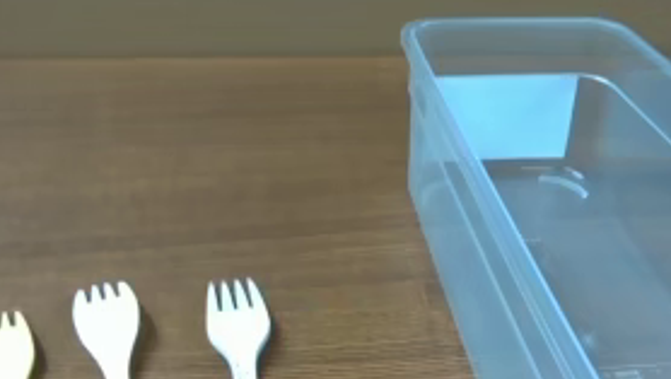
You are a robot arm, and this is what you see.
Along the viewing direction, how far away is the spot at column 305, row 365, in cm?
Approximately 34.9 cm
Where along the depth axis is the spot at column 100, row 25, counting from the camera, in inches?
Approximately 23.9 in
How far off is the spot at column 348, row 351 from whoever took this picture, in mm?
Approximately 358 mm
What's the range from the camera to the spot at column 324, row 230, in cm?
Approximately 43.4 cm
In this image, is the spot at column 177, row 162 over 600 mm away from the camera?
No
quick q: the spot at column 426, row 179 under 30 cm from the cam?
No
